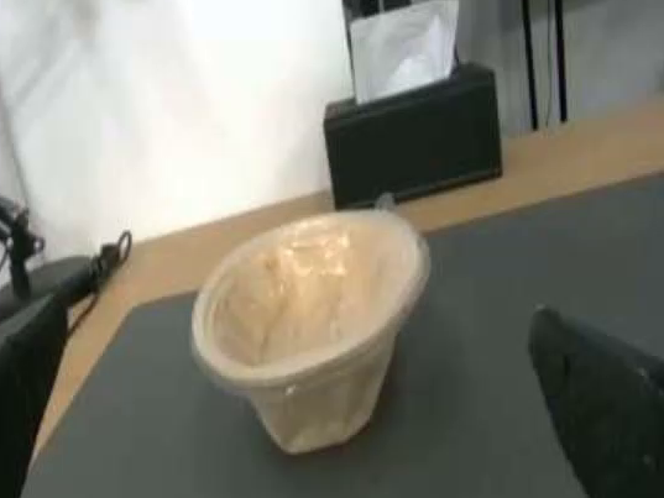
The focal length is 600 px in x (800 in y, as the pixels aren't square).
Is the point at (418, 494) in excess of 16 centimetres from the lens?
Yes.
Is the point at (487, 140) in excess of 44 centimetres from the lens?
Yes.
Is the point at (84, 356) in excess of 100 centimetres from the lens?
No.
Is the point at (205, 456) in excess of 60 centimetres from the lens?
No.
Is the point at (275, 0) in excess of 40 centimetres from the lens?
Yes.
